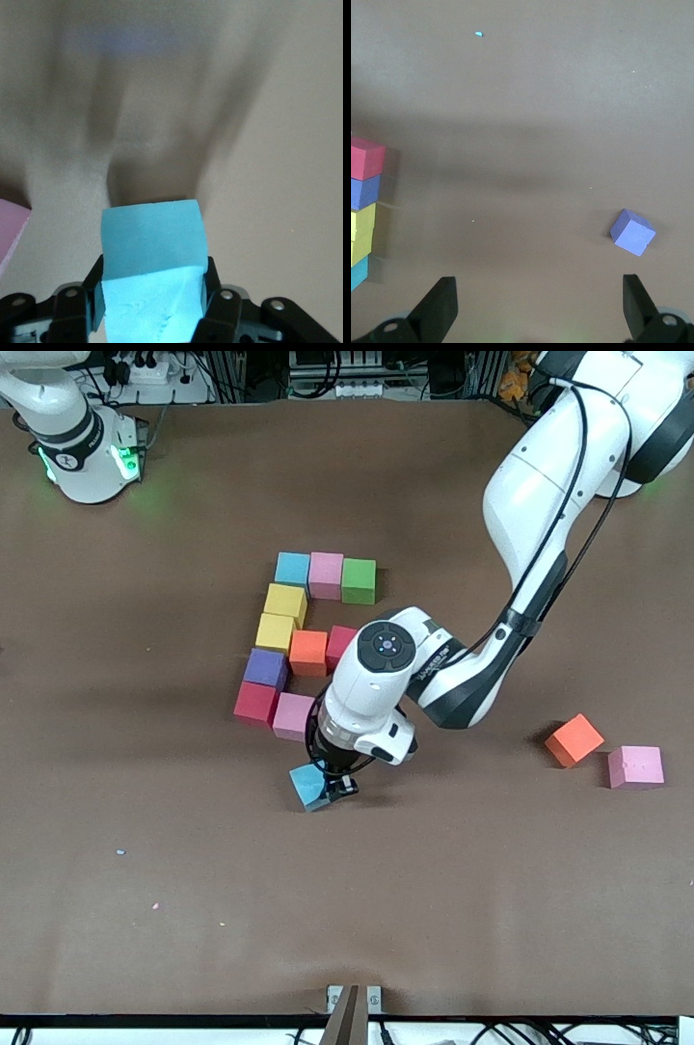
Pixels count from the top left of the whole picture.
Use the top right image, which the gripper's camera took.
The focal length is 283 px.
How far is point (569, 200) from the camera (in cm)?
58.1
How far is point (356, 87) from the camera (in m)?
0.53
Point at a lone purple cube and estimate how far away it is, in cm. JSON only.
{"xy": [632, 233], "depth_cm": 53.6}
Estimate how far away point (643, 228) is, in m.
0.53
